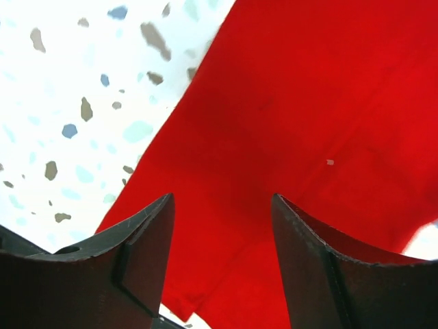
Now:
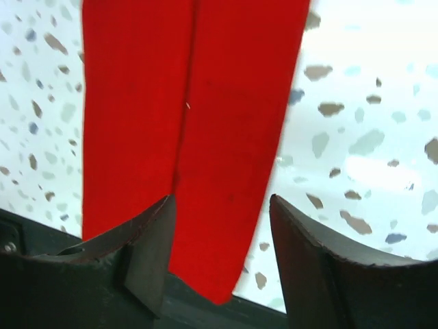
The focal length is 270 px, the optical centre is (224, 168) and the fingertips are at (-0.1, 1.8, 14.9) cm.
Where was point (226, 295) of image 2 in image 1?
out of view
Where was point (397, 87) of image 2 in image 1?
out of view
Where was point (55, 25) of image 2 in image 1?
[165, 14]
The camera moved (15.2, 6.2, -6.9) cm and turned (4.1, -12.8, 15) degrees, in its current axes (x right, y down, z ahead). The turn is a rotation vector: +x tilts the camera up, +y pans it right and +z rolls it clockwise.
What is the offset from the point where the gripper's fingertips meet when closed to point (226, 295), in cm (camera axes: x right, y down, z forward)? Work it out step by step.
Match in image 1: out of view, so can't triangulate
Depth ≈ 28.9 cm
Right of the camera = (x - centre x) × depth / focal length = (226 - 224) × 28.9 / 270 = 0.2 cm
Down from the camera = (y - centre y) × depth / focal length = (295 - 168) × 28.9 / 270 = 13.6 cm
Offset = (right, down, depth) - fingertips = (0.2, 13.6, 28.9) - (-0.1, 1.8, 14.9) = (0.3, 11.8, 14.0) cm
Between the fingers? no
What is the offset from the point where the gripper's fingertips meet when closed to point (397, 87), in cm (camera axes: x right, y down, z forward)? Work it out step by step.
Match in image 1: out of view, so can't triangulate
Depth ≈ 19.6 cm
Right of the camera ≈ 12.7 cm
Down from the camera ≈ -6.0 cm
Offset = (right, down, depth) - fingertips = (12.7, -6.0, 19.6) - (-0.1, 1.8, 14.9) = (12.8, -7.8, 4.7) cm
Between the fingers? no
